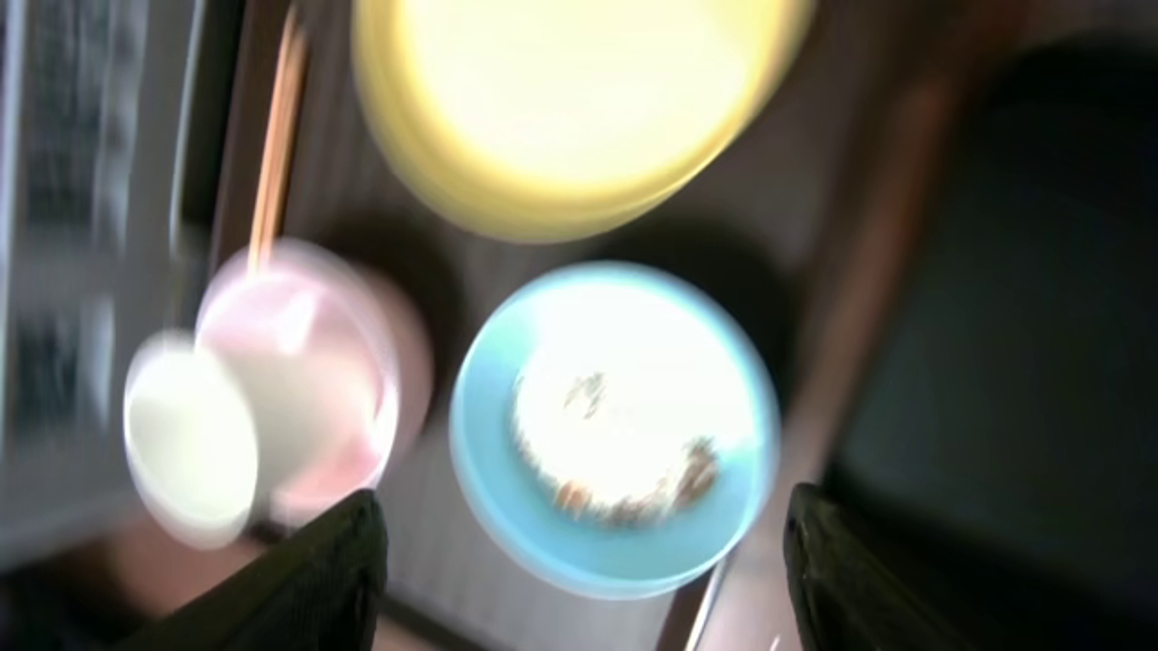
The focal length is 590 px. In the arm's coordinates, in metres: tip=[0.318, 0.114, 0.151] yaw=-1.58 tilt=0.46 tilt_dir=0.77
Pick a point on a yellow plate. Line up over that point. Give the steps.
Yellow plate: pixel (552, 107)
Spot straight below the gripper: (702, 371)
Offset right in the image ≈ -0.065 m
Offset up in the image ≈ 0.110 m
Image right, in the arm's axes = (cos(yaw), sin(yaw)) = (cos(-1.58), sin(-1.58)) = (-0.009, -1.000)
Image up, in the arm's axes = (-sin(yaw), cos(yaw)) = (1.000, -0.009)
Move = offset right × image right + offset up × image up = -0.065 × (-0.009, -1.000) + 0.110 × (1.000, -0.009) = (0.111, 0.064) m
Goal = tip + move = (0.318, 0.114) + (0.111, 0.064) = (0.429, 0.178) m
Length of the move = √(0.111² + 0.064²) = 0.128 m
Already lined up (within 0.02 m)? 0.128 ≥ 0.02, so no
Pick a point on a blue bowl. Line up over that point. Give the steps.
Blue bowl: pixel (608, 304)
Spot straight below the gripper: (702, 371)
Offset right in the image ≈ -0.037 m
Offset up in the image ≈ 0.028 m
Image right, in the arm's axes = (cos(yaw), sin(yaw)) = (cos(-1.58), sin(-1.58)) = (-0.009, -1.000)
Image up, in the arm's axes = (-sin(yaw), cos(yaw)) = (1.000, -0.009)
Move = offset right × image right + offset up × image up = -0.037 × (-0.009, -1.000) + 0.028 × (1.000, -0.009) = (0.028, 0.037) m
Goal = tip + move = (0.318, 0.114) + (0.028, 0.037) = (0.346, 0.151) m
Length of the move = √(0.028² + 0.037²) = 0.046 m
Already lined up (within 0.02 m)? 0.046 ≥ 0.02, so no
